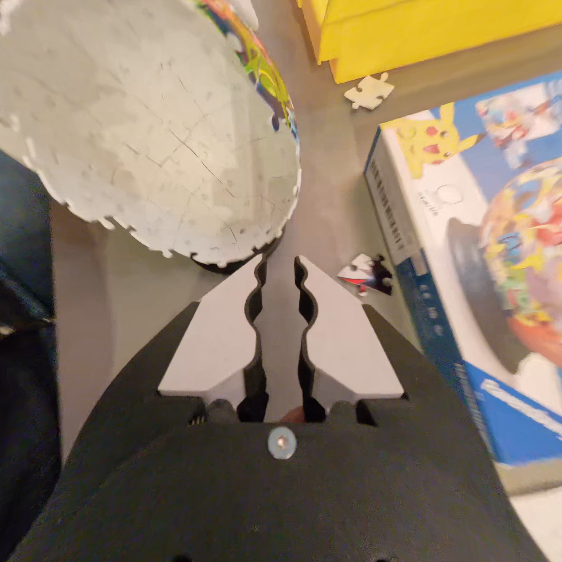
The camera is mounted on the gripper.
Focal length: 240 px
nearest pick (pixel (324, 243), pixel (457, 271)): Pixel (457, 271)
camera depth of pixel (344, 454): 4.8cm
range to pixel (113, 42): 11.4cm
